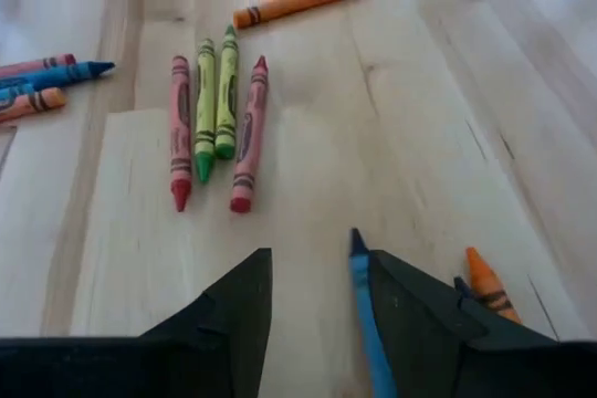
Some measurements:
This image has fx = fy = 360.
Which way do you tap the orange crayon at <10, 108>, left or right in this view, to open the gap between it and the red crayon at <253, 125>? left
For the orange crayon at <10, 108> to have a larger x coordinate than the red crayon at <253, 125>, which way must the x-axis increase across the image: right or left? left
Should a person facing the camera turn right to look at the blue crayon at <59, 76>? yes
